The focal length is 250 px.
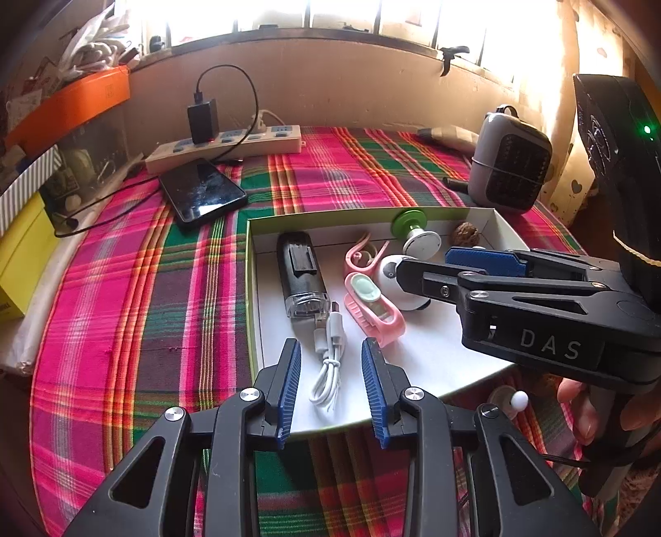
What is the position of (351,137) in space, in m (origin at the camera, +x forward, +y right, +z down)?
(0.408, 0.038, -0.260)

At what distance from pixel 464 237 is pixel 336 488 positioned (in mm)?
213

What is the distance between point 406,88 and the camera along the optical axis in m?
0.417

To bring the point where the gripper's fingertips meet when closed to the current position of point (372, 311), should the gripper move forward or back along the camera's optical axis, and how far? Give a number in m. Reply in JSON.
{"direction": "forward", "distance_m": 0.020}

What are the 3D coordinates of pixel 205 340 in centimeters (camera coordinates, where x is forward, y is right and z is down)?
(15.0, -8.2, 3.9)

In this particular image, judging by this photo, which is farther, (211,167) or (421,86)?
(421,86)

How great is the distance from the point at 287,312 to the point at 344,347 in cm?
4.1

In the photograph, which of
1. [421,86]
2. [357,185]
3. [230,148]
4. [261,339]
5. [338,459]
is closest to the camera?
[338,459]

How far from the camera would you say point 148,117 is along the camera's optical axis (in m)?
0.332

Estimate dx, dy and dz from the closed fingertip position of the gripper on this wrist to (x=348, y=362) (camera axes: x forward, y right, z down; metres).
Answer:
(0.017, 0.011, 0.014)

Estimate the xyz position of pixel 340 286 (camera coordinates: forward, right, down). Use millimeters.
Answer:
(184, 7, 4)

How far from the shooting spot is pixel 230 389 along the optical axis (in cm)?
13.2

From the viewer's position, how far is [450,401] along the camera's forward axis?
0.436ft

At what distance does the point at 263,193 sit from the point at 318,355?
0.188 metres

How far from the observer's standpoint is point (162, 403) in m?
0.118

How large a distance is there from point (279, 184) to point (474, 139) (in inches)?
15.52

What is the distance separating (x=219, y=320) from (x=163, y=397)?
2.60 inches

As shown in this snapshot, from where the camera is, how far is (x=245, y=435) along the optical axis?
60 mm

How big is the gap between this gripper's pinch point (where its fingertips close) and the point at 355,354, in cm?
2.7

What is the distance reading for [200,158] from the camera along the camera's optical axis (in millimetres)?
303

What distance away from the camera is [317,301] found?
5.97 inches

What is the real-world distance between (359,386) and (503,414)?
9.0cm

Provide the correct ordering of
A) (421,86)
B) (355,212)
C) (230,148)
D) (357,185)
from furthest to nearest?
(421,86)
(230,148)
(357,185)
(355,212)

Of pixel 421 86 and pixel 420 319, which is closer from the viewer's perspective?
pixel 420 319

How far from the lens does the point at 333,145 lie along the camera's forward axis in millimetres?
375

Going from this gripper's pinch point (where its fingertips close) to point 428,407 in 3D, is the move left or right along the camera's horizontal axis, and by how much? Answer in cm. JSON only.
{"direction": "right", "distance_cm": 3.1}

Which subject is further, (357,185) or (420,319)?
(357,185)
